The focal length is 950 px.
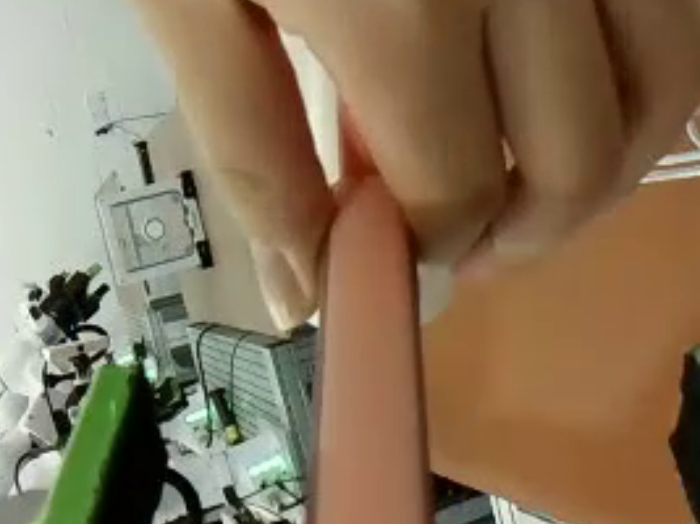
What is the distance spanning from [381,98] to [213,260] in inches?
91.42

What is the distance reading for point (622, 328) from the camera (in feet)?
2.006

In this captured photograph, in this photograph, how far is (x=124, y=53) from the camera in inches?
227.97

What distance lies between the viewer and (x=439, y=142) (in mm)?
163

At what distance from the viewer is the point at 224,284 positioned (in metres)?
2.384

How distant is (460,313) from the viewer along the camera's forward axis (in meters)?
0.832

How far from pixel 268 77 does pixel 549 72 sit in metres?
0.052

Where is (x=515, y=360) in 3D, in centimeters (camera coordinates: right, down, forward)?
(13.3, 8.1, 76.2)

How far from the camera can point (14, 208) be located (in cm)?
553.2

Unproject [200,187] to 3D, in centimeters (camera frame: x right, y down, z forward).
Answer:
(-38.0, -18.5, 237.8)

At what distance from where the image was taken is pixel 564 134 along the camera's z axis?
16.4cm

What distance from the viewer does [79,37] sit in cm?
567.0

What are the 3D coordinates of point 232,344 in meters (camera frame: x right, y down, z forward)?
(-0.300, 0.212, 2.394)

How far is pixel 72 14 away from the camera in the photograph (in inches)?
222.37
